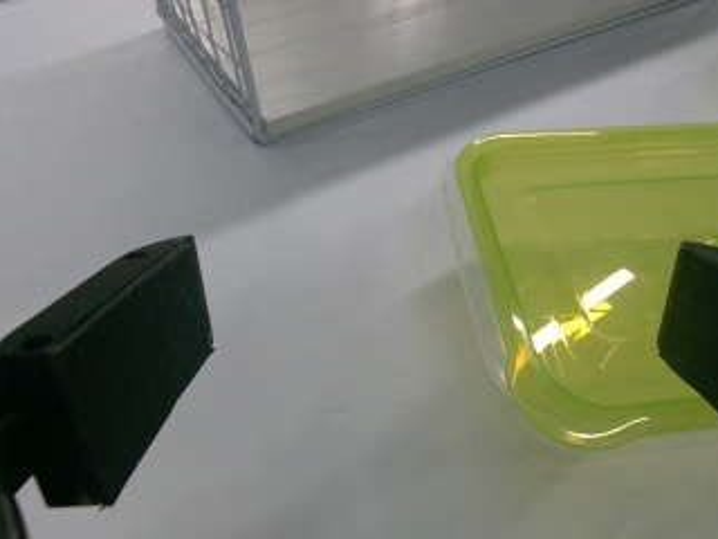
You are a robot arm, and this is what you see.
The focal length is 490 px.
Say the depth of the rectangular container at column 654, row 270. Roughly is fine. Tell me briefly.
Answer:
About 193 mm from the camera.
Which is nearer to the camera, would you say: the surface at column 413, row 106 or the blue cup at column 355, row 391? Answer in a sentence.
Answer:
I can't answer that: there isn't a blue cup in the photo.
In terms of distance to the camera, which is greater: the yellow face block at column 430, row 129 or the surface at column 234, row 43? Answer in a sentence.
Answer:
I can't find the yellow face block in this picture.
